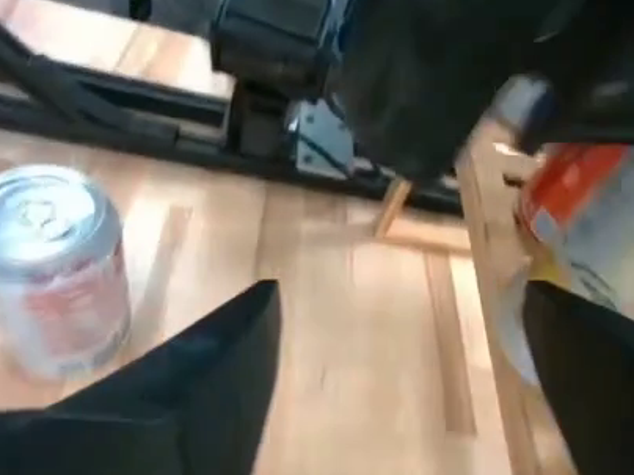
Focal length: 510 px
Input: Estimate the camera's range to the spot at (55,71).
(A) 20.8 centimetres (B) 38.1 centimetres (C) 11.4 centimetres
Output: B
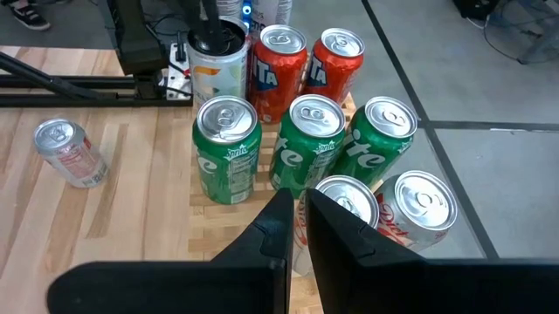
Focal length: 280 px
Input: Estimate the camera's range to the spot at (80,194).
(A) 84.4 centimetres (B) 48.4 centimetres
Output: B
